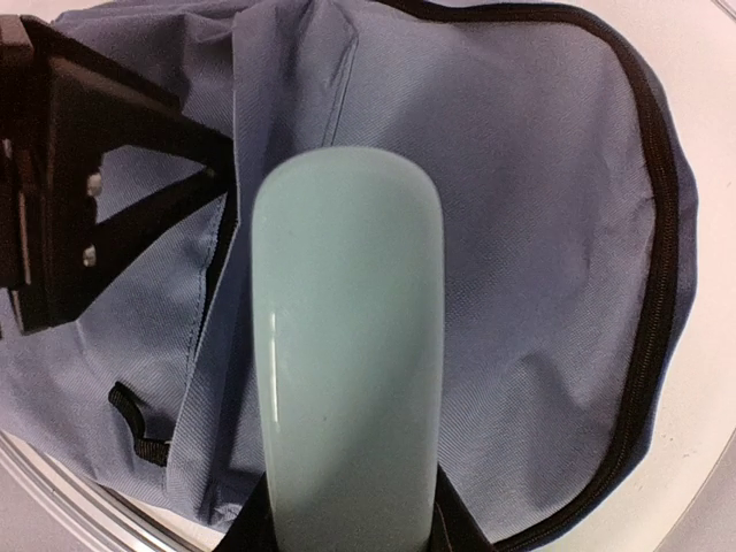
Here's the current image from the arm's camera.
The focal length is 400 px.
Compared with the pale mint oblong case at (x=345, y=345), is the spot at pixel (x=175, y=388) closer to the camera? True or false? false
